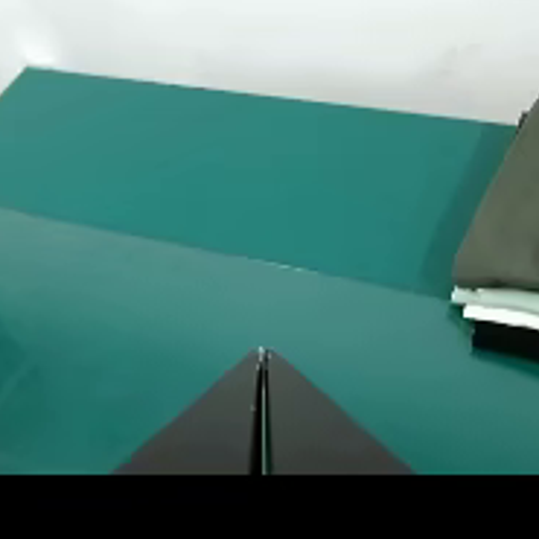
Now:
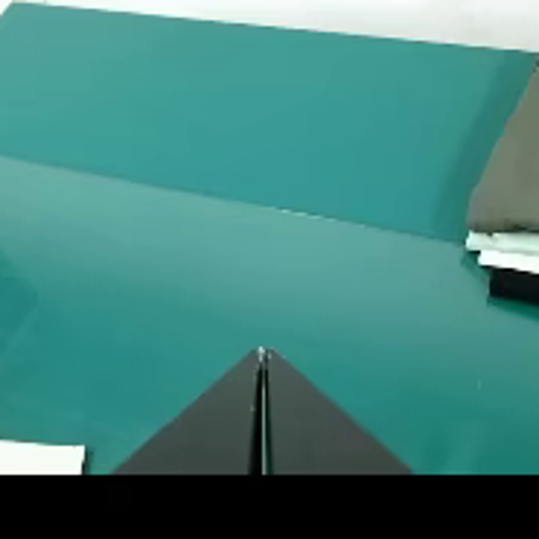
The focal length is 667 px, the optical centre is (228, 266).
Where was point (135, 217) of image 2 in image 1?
[137, 268]
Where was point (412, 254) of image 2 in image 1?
[400, 308]
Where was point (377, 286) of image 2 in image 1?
[367, 337]
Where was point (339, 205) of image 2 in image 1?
[331, 261]
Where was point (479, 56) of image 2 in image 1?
[460, 128]
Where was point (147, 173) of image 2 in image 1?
[149, 228]
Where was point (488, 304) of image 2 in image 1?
[470, 356]
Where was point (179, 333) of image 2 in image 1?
[178, 379]
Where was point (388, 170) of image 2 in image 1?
[378, 229]
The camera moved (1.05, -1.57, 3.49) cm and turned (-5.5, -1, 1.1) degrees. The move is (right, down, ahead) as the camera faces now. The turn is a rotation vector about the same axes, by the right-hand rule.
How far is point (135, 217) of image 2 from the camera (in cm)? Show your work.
Match in image 1: (137, 268)
Lens distortion: small
Corrected for the turn = (137, 268) rotated by (5.5, 1, -1.1) degrees = (148, 206)
Shift in x = 148 - 135 = 13 px
Pixels from centre = 148 - 228 = -80 px
Depth = (focal length * move right - pixels from centre * move ahead) / shift = (667 * 1.05 - (-80) * 3.49) / 13 = (700.35 - (-279.2)) / 13 = 979.55 / 13 = 75.3 cm
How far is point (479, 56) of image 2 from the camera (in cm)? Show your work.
Match in image 1: (460, 128)
Lens distortion: small
Corrected for the turn = (460, 128) rotated by (5.5, 1, -1.1) degrees = (476, 54)
Shift in x = 476 - 479 = -3 px, too small to triangulate
Estimated depth ≈ 79.1 cm
